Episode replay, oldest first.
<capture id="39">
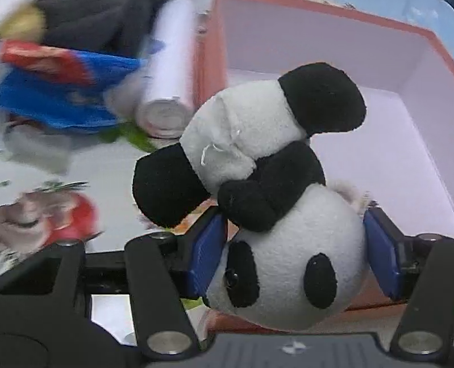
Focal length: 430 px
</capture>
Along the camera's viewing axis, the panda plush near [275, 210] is 13.5 cm out.
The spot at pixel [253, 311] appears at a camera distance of 13.4 cm.
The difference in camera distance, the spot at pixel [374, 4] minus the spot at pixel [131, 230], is 36.7 cm.
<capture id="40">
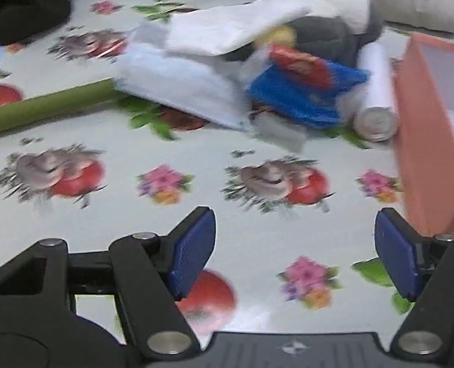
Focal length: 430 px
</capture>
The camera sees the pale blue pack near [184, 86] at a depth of 49.9 cm.
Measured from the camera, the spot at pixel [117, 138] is 48.4 cm away.
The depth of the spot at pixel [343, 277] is 39.3 cm.
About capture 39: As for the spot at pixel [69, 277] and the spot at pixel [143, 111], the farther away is the spot at pixel [143, 111].
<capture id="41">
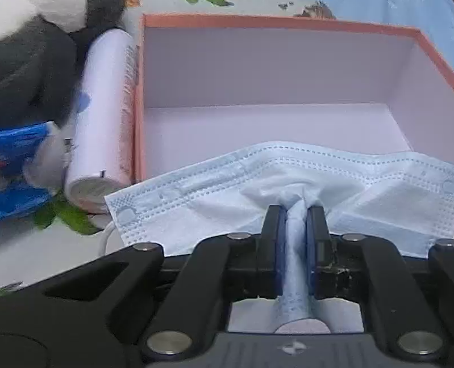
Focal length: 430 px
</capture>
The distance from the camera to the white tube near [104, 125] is 36.1 cm.
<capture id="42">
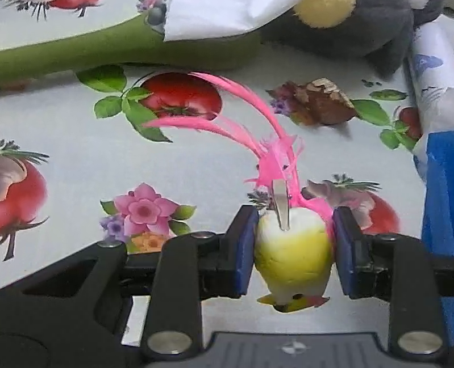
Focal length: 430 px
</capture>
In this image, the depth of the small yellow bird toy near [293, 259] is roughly 12.8 cm.
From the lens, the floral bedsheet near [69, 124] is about 29.4 cm away.
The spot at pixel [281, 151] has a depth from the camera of 17.4 cm.
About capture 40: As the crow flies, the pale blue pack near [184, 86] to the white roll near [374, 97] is 24.8 cm.
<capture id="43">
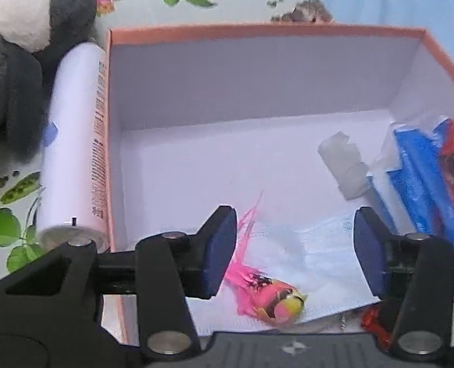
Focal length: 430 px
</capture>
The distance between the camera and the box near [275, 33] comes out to 34.3 cm.
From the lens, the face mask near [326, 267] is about 32.4 cm away.
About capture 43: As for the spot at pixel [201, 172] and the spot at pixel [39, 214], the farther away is the spot at pixel [201, 172].
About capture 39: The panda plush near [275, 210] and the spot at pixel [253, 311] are 3.4 cm apart.
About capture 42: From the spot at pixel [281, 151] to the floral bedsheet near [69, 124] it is 18.5 cm.
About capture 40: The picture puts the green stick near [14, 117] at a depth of 45.0 cm.
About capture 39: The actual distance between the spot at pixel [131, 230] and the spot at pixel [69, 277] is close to 29.6 cm.
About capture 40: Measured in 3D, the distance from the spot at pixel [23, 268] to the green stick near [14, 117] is 42.7 cm.
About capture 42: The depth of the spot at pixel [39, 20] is 36.0 cm.
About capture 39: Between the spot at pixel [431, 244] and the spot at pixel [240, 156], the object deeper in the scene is the spot at pixel [240, 156].
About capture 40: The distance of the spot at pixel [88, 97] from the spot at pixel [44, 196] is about 14.8 cm.
